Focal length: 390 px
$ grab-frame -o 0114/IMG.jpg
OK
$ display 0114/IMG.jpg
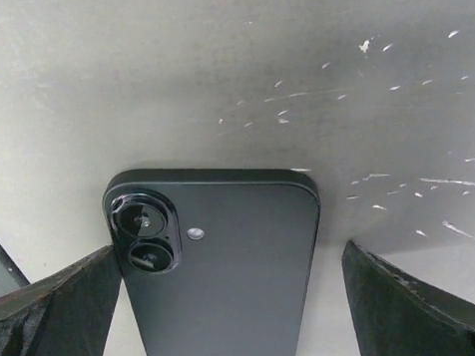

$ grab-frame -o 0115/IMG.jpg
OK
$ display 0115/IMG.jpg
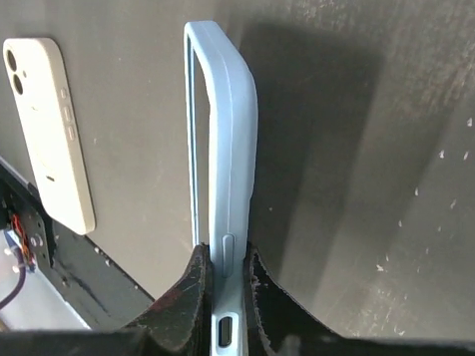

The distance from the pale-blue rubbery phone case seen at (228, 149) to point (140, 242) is 186 mm.
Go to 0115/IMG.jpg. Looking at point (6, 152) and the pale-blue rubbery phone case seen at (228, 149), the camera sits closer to the pale-blue rubbery phone case seen at (228, 149).
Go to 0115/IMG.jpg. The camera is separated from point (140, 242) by 277 mm.
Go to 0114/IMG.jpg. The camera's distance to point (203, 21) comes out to 99 mm.
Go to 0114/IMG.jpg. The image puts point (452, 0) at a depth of 96 mm.
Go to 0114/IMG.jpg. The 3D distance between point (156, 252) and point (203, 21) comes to 79 mm.
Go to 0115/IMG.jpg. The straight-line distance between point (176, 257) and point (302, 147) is 129 mm.
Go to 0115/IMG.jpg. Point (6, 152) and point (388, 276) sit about 410 mm from each other.
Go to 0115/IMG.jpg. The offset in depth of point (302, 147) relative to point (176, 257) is -90 mm.
